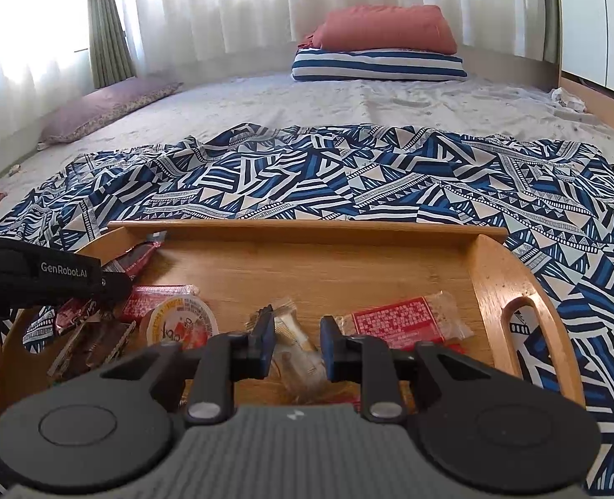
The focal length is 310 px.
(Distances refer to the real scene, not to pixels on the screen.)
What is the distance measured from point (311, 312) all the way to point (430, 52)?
44.80 inches

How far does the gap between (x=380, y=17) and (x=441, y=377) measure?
4.120 feet

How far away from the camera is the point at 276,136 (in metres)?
0.48

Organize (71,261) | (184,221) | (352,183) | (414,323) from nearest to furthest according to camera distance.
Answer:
(71,261) → (414,323) → (184,221) → (352,183)

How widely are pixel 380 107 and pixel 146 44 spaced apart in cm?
144.0

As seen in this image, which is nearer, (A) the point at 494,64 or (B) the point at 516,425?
(B) the point at 516,425

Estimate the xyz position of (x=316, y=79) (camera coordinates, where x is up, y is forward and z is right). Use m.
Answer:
(0.601, 0.992, 0.039)

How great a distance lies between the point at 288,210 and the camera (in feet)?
1.03

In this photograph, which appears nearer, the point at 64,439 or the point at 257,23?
the point at 64,439

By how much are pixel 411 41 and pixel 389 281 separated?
1090 mm

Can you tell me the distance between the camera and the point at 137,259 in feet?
0.76

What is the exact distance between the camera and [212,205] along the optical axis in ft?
1.10

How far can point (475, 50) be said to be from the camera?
109.5cm

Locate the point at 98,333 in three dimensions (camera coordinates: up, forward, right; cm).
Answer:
(-5.6, 16.7, -13.7)

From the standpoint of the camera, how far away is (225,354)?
8.0 cm

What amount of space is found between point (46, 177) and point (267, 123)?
600 mm

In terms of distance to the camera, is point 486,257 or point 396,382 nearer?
point 396,382

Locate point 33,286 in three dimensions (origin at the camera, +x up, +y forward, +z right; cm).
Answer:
(-1.8, 10.0, -12.4)

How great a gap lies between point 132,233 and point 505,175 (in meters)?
0.44

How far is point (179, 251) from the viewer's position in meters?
0.26

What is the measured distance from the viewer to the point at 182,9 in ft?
3.71

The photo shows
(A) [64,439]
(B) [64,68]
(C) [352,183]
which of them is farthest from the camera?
(B) [64,68]

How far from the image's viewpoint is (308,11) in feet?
3.70
